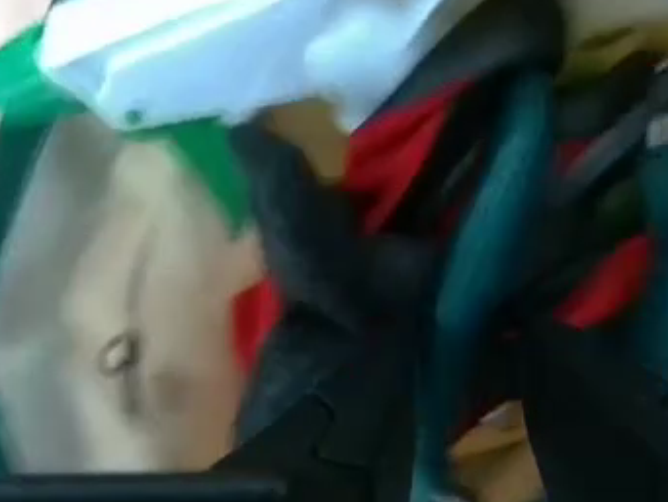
Which side of the red glove at (393, 147), right or left in the camera view, faces away from the white-and-green spray bottle at (282, 8)?
a. left b. right
b. right
In a left-right flipped copy of this picture, which side would the green shear handle at (465, 354) be on relative to the white-and-green spray bottle at (282, 8), right or left?
a. left b. right
a. left
Compared with the white-and-green spray bottle at (282, 8), does the red glove at (393, 147) have more room between it and the photo's top edge?
a. yes b. no
a. yes
Sweeping upward from the bottom border of the picture, would the white-and-green spray bottle at (282, 8) be reached before the red glove at (393, 147)?
a. yes b. no
b. no
